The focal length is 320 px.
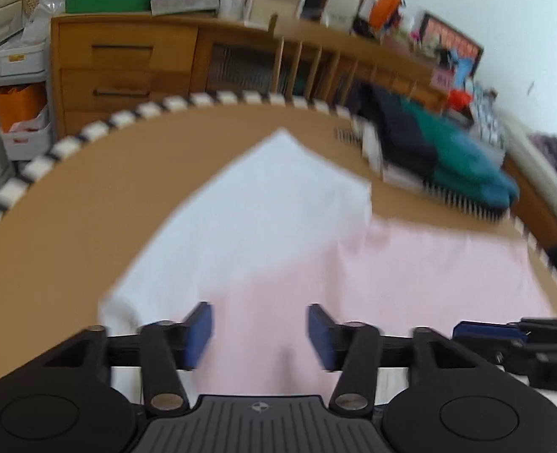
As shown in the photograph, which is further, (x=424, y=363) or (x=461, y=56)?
(x=461, y=56)

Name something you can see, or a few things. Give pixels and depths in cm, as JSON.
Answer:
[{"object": "pink T-shirt", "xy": [404, 270], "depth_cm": 30.0}, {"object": "round brown table", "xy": [45, 236], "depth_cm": 21.0}, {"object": "wooden sideboard", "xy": [122, 66], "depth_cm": 67.7}]

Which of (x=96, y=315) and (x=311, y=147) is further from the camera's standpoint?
(x=311, y=147)

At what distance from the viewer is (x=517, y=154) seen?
43.33 inches

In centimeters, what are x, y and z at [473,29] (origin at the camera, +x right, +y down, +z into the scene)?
(88.5, -87.9, 100.8)

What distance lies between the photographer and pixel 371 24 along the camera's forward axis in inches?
33.29

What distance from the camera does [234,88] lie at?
83.7 centimetres

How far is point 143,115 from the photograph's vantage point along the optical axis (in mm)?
367

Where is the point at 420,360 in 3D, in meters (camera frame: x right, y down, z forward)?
(0.038, 0.035, 0.072)

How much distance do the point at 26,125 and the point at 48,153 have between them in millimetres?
680

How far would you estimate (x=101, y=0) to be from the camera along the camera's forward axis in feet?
1.764

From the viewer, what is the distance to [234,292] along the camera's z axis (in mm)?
230

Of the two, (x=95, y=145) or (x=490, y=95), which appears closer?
(x=95, y=145)

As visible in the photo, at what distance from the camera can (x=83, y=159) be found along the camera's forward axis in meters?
0.284

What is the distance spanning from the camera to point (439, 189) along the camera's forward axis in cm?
43.4

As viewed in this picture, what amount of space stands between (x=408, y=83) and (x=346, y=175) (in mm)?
582

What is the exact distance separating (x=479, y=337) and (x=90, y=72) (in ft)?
3.067

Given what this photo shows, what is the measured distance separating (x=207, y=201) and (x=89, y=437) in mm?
255
